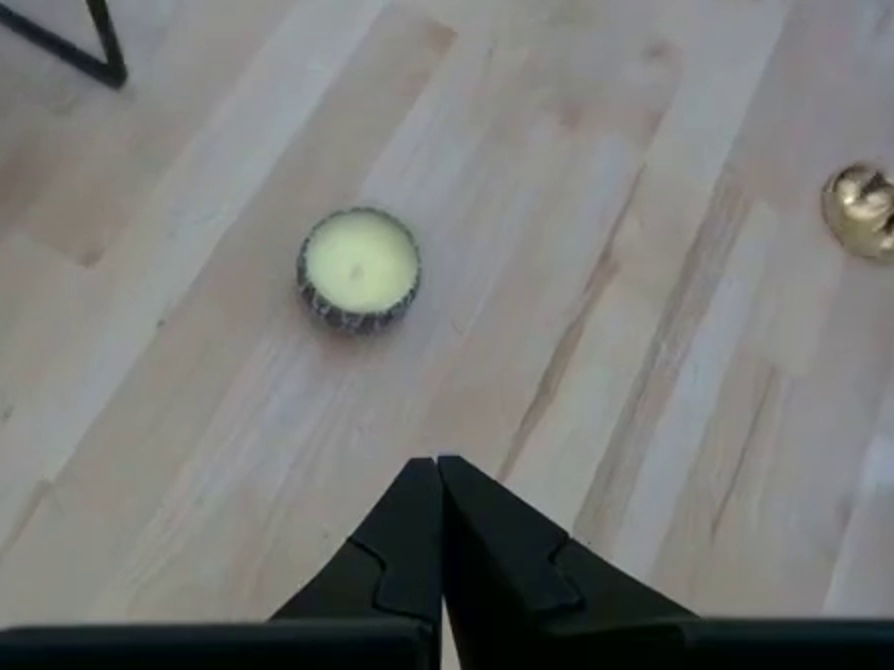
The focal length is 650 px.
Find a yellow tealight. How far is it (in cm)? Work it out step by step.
Position in the image: (363, 269)
Edges: (359, 207), (359, 333)
Span in pixels = 333 − 207 = 126 px
Actual span ≈ 6.5 cm
Depth = focal length × actual span / span in pixels = 650 × 6.5 / 126 = 33.5 cm
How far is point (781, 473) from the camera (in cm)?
35.9
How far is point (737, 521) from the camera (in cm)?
34.8
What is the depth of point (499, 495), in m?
0.09
